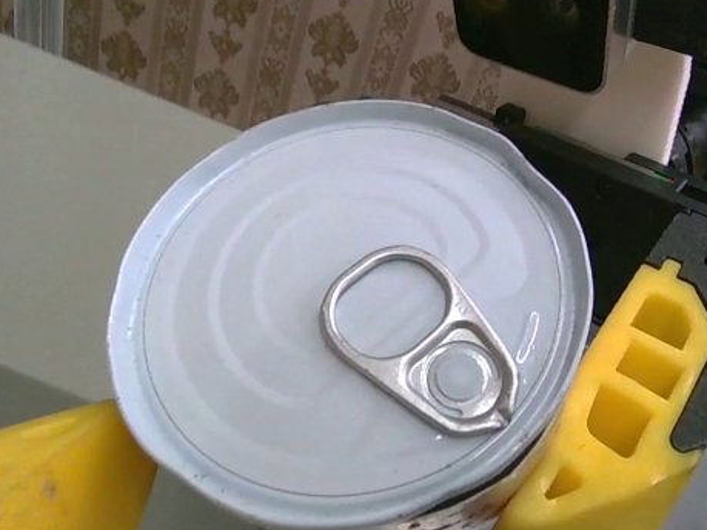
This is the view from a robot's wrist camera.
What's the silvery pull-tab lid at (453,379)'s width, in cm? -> Around 1.8 cm across.
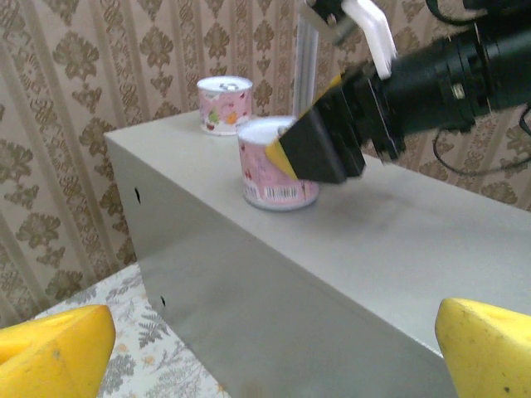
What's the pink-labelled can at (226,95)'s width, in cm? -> Around 7.0 cm across.
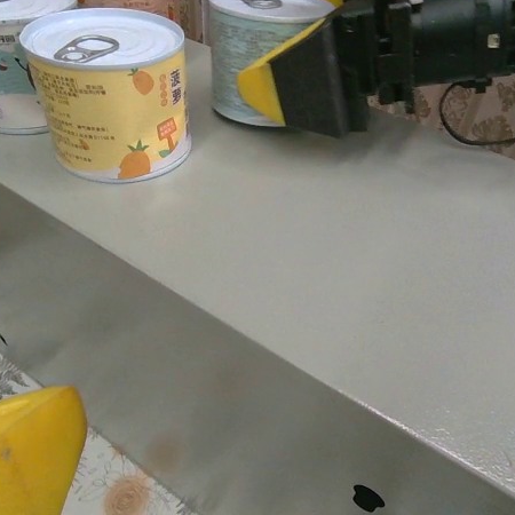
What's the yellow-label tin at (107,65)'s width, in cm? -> Around 6.8 cm across.
